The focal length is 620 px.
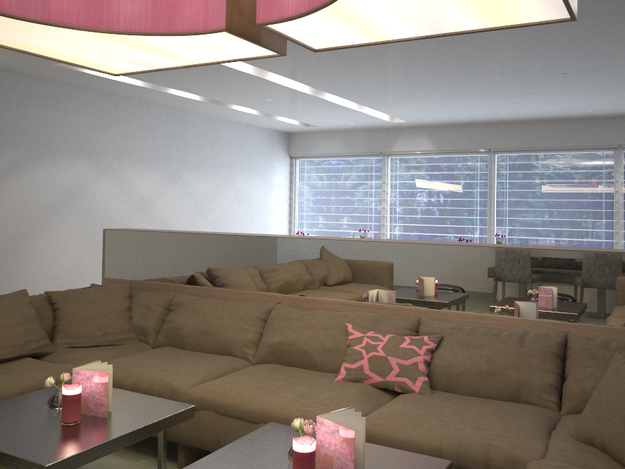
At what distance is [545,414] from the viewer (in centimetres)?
243

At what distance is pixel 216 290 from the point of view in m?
3.74

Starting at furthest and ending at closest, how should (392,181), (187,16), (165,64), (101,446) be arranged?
(392,181), (165,64), (187,16), (101,446)

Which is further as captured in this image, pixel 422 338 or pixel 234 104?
pixel 234 104

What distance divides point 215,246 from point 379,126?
662 cm

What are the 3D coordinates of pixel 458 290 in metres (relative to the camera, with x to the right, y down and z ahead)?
(0.70, 0.27, 3.02)

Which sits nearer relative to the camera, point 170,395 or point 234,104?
point 170,395

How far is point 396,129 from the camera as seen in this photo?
10.0 meters

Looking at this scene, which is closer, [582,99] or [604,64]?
[604,64]

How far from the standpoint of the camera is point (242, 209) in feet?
32.4

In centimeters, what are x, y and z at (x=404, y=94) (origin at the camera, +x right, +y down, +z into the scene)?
(107, -161, 710)

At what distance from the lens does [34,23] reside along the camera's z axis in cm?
251

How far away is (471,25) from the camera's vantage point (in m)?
2.41

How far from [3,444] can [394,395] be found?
1.52 meters

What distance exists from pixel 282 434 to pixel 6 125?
17.8 feet

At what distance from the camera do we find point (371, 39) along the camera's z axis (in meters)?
2.65

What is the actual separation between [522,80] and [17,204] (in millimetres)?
5320

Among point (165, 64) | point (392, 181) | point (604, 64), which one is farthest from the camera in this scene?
point (392, 181)

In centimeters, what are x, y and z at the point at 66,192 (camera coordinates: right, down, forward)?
(-275, -47, 697)

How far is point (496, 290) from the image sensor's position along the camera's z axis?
2929mm

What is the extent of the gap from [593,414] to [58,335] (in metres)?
2.63

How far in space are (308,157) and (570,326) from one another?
8435mm

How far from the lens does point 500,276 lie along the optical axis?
2918 mm
